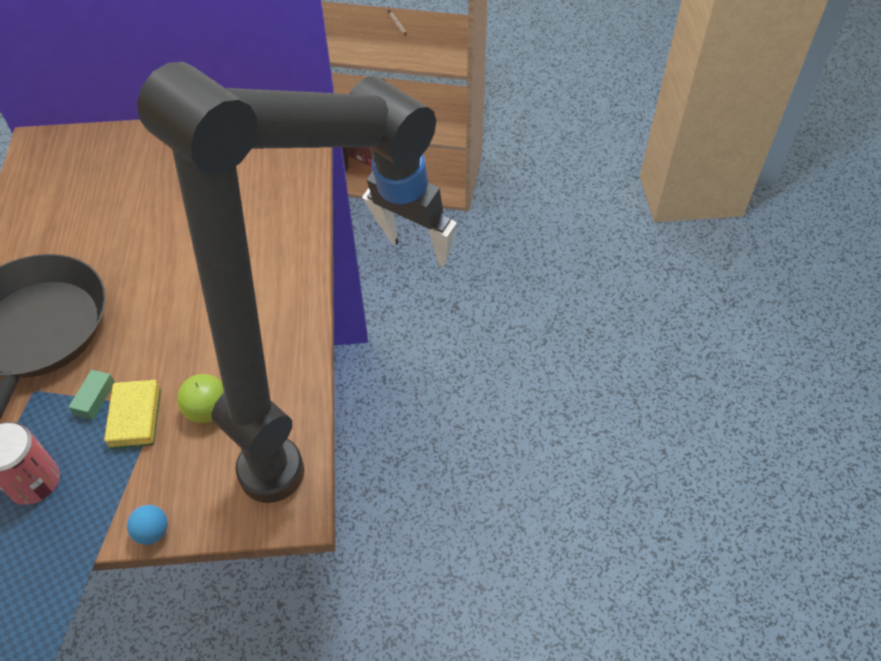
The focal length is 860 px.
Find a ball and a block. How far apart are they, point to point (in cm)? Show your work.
Ball: pixel (147, 524), depth ≈ 113.3 cm
Block: pixel (91, 394), depth ≈ 128.1 cm
Offset across the image ≈ 20.9 cm
Depth offset = 128.1 - 113.3 = 14.8 cm
Total distance = √(offset across the image² + depth offset²) = √(20.9² + 14.8²) = 25.6 cm
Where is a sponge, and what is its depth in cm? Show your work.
Pixel: (132, 414)
Edges: (128, 447), (136, 381)
Apparent span = √((136 - 128)² + (447 - 381)²) = 66 px
True span ≈ 10.3 cm
Depth = focal length · true span / apparent span = 860 · 10.3 / 66 = 134.2 cm
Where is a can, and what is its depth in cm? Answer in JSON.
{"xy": [25, 466], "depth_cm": 113.8}
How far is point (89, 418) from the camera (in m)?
1.281
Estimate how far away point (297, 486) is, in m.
1.206
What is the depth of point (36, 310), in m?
1.404
